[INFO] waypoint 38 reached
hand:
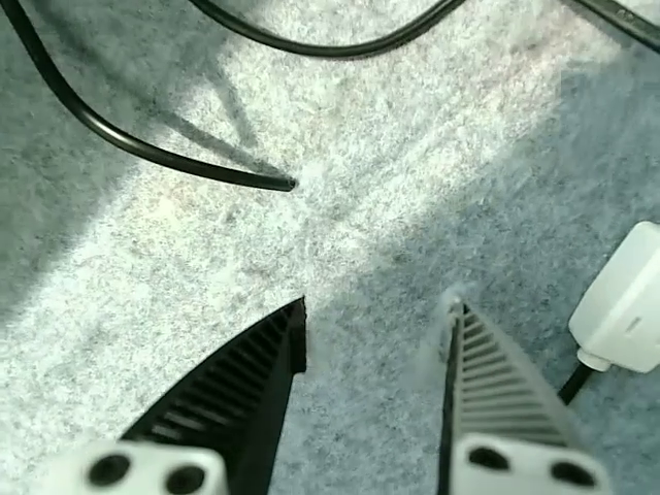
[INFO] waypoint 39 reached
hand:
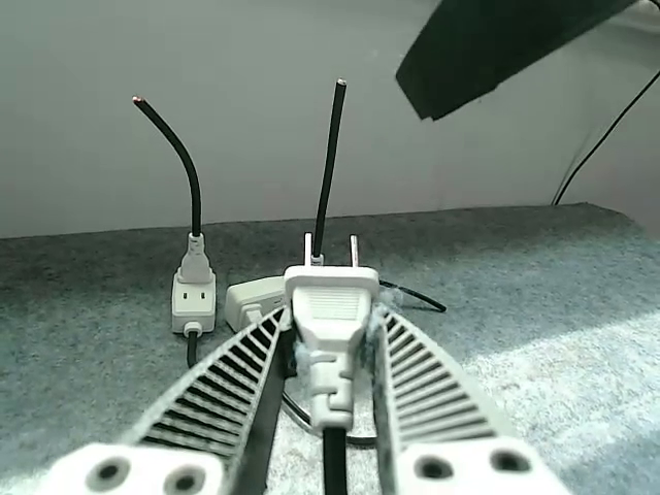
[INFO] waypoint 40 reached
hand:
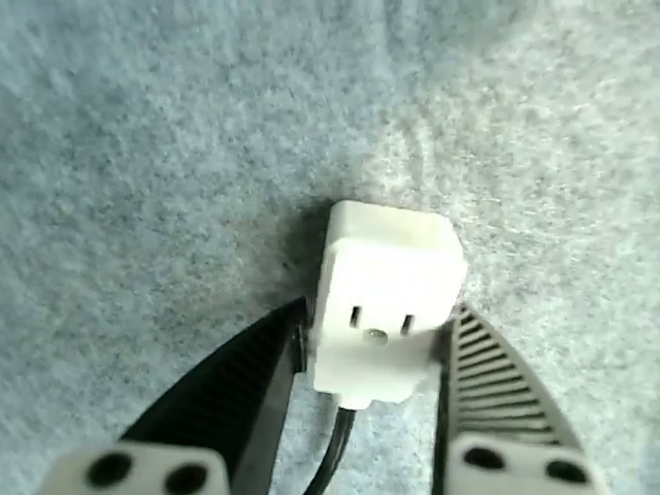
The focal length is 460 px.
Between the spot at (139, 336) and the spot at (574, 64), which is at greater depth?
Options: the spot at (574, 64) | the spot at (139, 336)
the spot at (139, 336)
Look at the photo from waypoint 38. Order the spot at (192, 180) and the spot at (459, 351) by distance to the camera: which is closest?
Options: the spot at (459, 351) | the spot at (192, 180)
the spot at (459, 351)
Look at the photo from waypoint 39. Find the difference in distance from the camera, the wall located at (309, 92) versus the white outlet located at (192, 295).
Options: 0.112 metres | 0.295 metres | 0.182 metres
0.112 metres
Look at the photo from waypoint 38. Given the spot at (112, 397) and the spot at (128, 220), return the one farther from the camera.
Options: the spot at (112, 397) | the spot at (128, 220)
the spot at (112, 397)
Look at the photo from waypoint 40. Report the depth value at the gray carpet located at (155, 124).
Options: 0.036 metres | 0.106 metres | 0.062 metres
0.106 metres
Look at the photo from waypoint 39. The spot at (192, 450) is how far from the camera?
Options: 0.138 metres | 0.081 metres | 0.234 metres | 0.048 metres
0.081 metres
